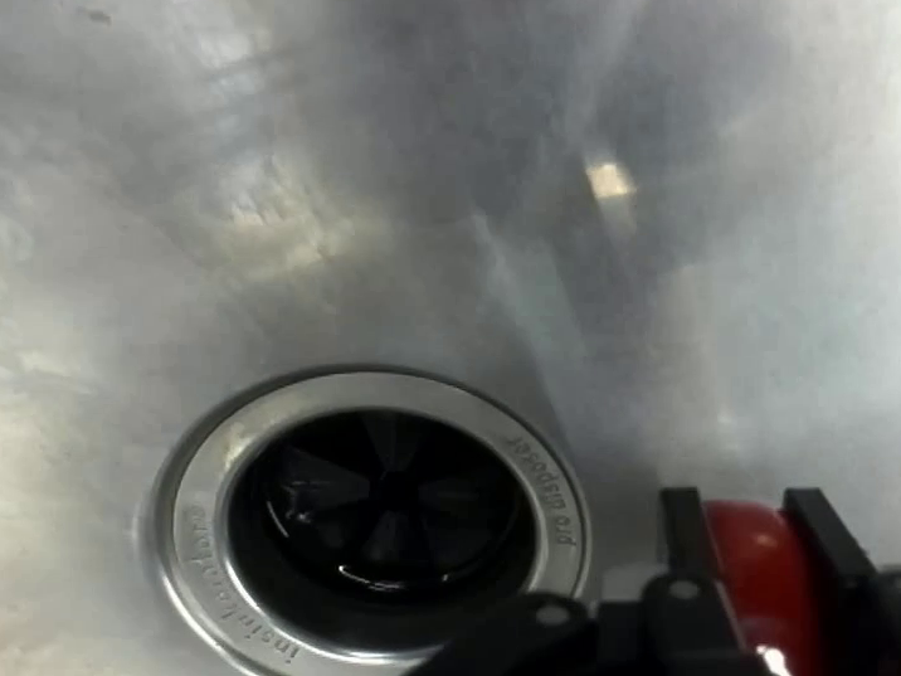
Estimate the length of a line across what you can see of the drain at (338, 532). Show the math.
Actual span ≈ 11.5 cm
Edges: (182, 610), (535, 435)
Apparent span = sqrt((535 - 182)^2 + (610 - 435)^2) = 394 px
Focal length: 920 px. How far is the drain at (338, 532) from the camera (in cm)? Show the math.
Distance = focal length * actual span / apparent span = 920 * 11.5 / 394 = 26.9 cm
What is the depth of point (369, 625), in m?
0.291
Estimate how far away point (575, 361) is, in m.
0.234
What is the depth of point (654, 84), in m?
0.199
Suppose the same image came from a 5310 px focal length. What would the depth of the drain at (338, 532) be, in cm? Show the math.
Distance = focal length * actual span / apparent span = 5310 * 11.5 / 394 = 155.0 cm
